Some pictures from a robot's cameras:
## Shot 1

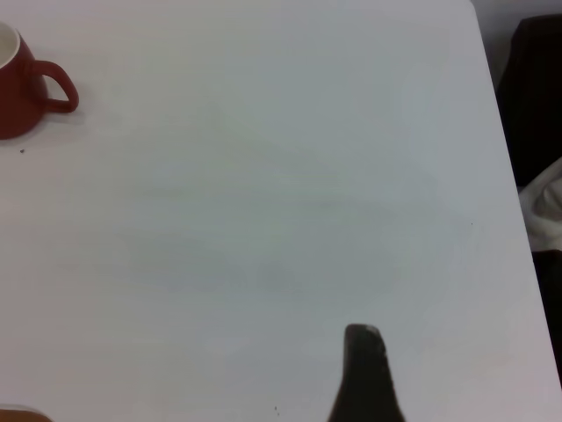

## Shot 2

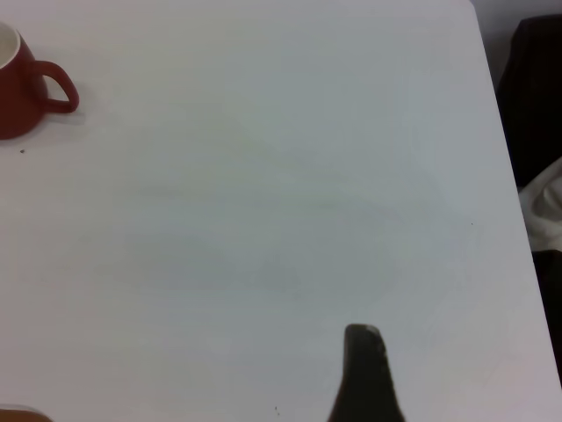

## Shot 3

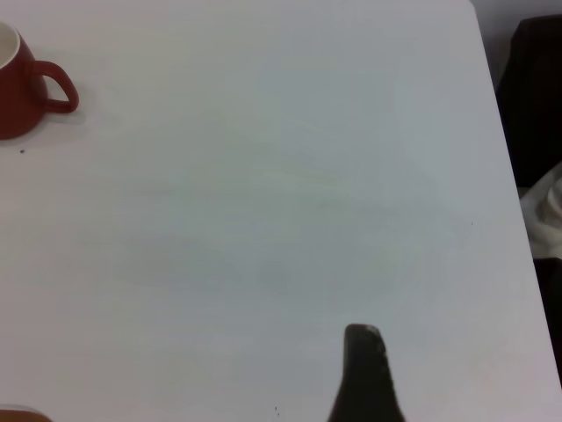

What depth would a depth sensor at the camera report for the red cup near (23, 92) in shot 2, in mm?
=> approximately 522 millimeters
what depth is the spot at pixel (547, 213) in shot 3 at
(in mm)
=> approximately 867 millimeters
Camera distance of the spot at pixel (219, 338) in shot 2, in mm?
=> approximately 477 millimeters
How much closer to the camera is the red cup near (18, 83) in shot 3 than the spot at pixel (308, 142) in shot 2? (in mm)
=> 89 millimeters
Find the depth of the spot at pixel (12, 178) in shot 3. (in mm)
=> approximately 539 millimeters
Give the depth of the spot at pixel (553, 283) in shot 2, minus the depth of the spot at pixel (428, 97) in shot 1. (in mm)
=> 109 millimeters
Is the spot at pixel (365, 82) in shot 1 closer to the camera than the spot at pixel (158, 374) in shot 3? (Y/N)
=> N
